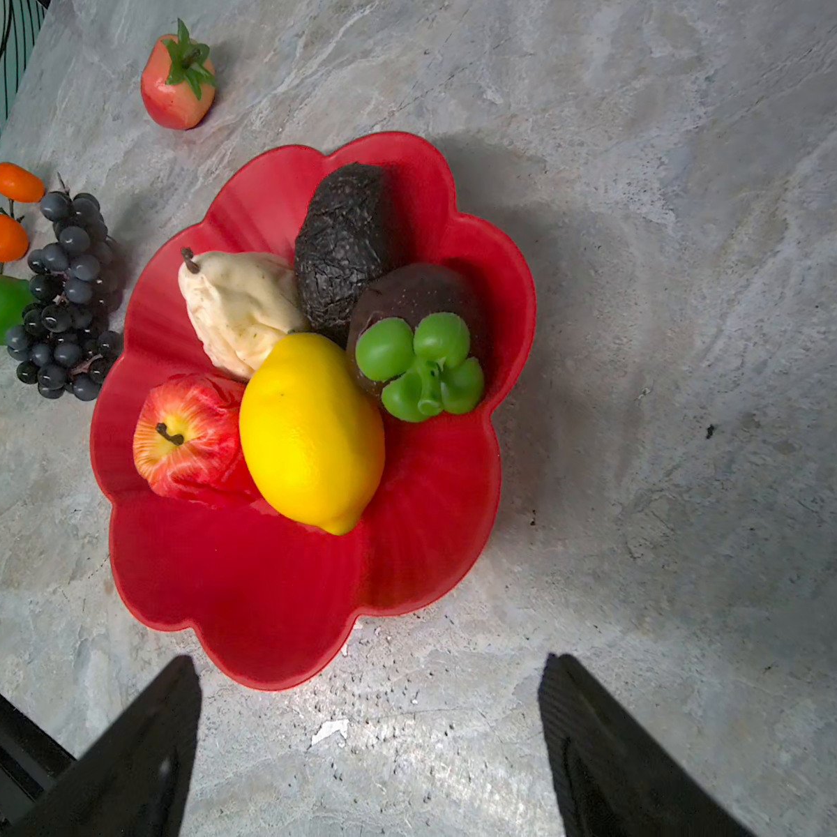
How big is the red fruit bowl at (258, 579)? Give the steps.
Physical span ≈ 24.8 cm
Opposite edges: (249, 687), (363, 137)
Span in pixels = √((363 - 249)² + (687 - 137)²) = 562 px
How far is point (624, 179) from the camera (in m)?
0.23
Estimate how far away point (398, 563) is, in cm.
19.7
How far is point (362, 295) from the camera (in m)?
0.21
